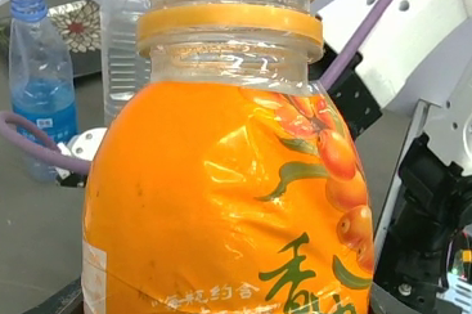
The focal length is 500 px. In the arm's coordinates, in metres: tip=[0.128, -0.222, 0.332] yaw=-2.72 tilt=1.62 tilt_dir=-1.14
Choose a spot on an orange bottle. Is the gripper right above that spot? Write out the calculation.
Orange bottle: pixel (228, 218)
Spot straight below the gripper: (222, 278)
Gap right in the image ≈ -0.005 m
Gap up in the image ≈ -0.029 m (as if seen from straight overhead; perspective puts the point's pixel above the landing spot)
Image right, in the arm's axes = (cos(yaw), sin(yaw)) = (cos(-2.72), sin(-2.72)) = (-0.912, -0.409)
Image up, in the arm's axes = (-sin(yaw), cos(yaw)) = (0.409, -0.912)
Move = gap right × image right + gap up × image up = -0.005 × (-0.912, -0.409) + (-0.029) × (0.409, -0.912) = (-0.007, 0.028) m
Goal = tip + move = (0.128, -0.222) + (-0.007, 0.028) = (0.121, -0.194) m
Length of the move = √((-0.007)² + 0.028²) = 0.029 m
Lined up (within 0.02 m)? 0.029 ≥ 0.02, so no
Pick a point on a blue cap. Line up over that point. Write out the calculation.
Blue cap: pixel (27, 3)
Spot straight below the gripper: (222, 278)
Gap right in the image ≈ -0.172 m
Gap up in the image ≈ 0.360 m
Image right, in the arm's axes = (cos(yaw), sin(yaw)) = (cos(-2.72), sin(-2.72)) = (-0.912, -0.409)
Image up, in the arm's axes = (-sin(yaw), cos(yaw)) = (0.409, -0.912)
Move = gap right × image right + gap up × image up = -0.172 × (-0.912, -0.409) + 0.360 × (0.409, -0.912) = (0.304, -0.258) m
Goal = tip + move = (0.128, -0.222) + (0.304, -0.258) = (0.432, -0.480) m
Length of the move = √(0.304² + (-0.258)²) = 0.399 m
Lined up to begin with (within 0.02 m)? 0.399 ≥ 0.02, so no
